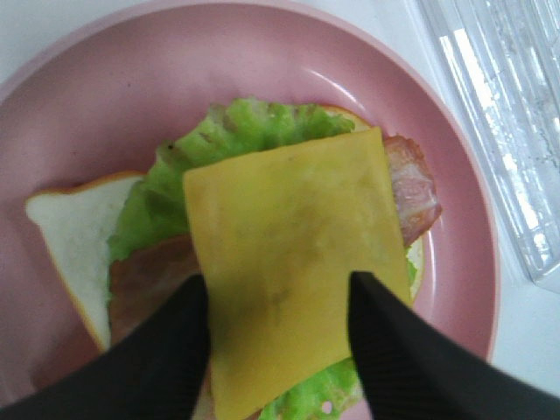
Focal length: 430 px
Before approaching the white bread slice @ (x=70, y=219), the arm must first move six centimetres to the left and two centimetres up.
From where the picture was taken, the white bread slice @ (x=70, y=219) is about thirteen centimetres away.
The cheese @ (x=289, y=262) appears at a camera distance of thirteen centimetres.
